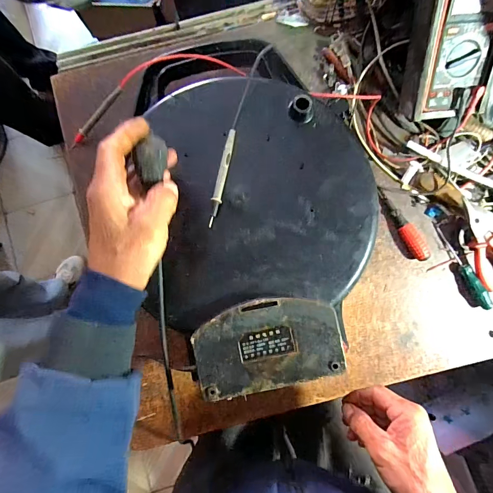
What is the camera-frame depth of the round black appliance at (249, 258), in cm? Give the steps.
Edges: (261, 78), (261, 391)
Actual size parallel to the image plane ≈ 37.4 cm
Size in the image = 391 - 78 = 313 px
Focal length ≈ 330 px
Distance = focal length * actual size / size in the image = 330 * 37.4 / 313 = 39.4 cm
